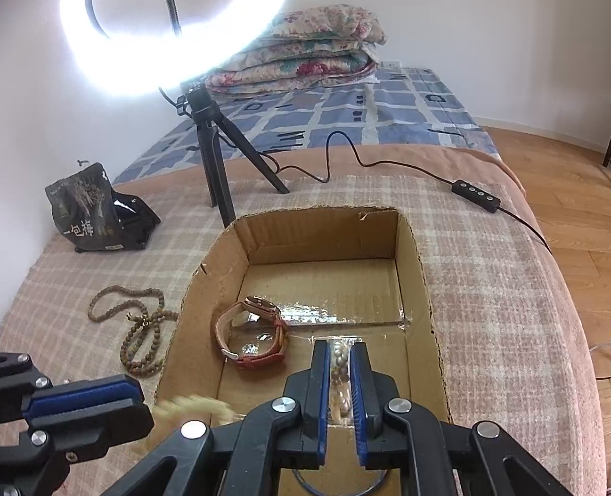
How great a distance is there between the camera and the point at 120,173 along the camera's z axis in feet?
2.550

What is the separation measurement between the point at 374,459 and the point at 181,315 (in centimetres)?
18.3

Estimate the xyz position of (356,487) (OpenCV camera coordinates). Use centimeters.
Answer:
(2.9, 15.6, 14.0)

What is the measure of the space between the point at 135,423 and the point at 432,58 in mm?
1649

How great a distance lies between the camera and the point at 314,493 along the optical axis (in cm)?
14.0

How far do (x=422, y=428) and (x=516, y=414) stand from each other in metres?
0.171

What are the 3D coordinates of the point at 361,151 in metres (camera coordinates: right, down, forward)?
(0.093, -0.168, 0.474)

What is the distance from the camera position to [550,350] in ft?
0.564

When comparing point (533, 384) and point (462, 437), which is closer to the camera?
point (462, 437)

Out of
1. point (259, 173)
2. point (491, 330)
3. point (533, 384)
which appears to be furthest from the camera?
point (259, 173)

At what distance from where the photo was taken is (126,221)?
36.8 centimetres

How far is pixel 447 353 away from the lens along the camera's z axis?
0.201m

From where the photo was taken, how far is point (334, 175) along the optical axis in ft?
1.405

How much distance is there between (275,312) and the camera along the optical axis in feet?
0.758

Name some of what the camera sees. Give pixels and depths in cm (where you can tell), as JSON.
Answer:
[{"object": "black bag", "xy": [91, 209], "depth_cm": 37.3}, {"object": "blurred pale green bead bracelet", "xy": [190, 404]}, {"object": "open cardboard box", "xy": [318, 228], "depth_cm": 27.5}, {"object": "red-strapped watch", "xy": [256, 331], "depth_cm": 24.8}, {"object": "blurred pearl necklace", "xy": [338, 369]}, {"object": "black tripod", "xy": [213, 148], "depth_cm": 30.6}]

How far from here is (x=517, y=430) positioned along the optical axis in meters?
0.139

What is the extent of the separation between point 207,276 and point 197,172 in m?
0.368

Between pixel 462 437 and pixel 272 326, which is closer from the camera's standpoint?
pixel 462 437
